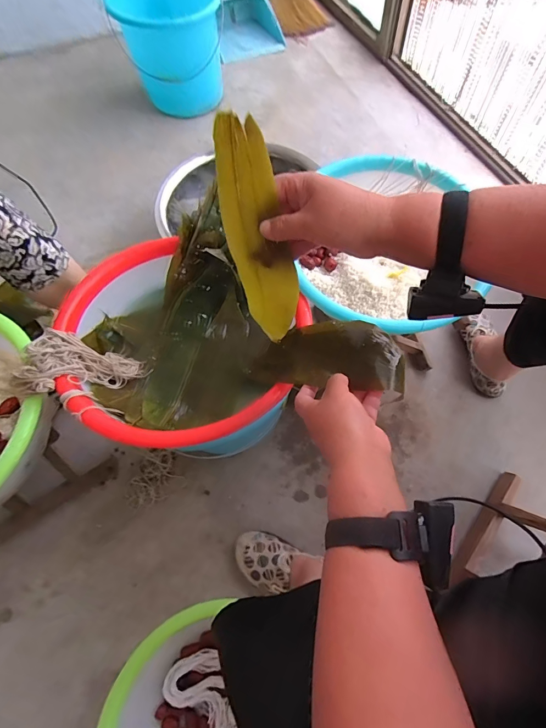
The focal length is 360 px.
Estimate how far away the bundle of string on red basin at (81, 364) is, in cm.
53.1
